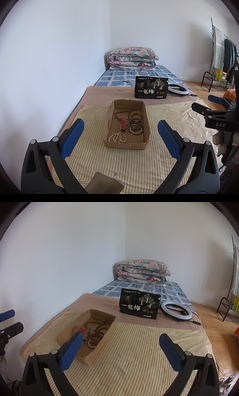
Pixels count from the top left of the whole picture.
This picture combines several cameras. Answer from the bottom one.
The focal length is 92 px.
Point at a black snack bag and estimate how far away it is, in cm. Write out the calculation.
Pixel: (139, 306)
Endpoints: (119, 300), (158, 307)
Size in pixels = sqrt((158 - 119)**2 + (307 - 300)**2) = 40 px
Real size ~ 23.7 cm
Distance = focal length * real size / size in pixels = 92 * 23.7 / 40 = 54.5 cm
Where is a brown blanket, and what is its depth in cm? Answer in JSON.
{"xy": [97, 302], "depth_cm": 69.2}
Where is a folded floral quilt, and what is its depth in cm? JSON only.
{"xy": [143, 271], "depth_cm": 114.5}
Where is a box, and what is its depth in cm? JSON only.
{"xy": [104, 336], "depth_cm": 34.2}
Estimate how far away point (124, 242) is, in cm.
141.1
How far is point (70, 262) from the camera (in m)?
0.549
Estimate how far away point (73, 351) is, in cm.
7.9
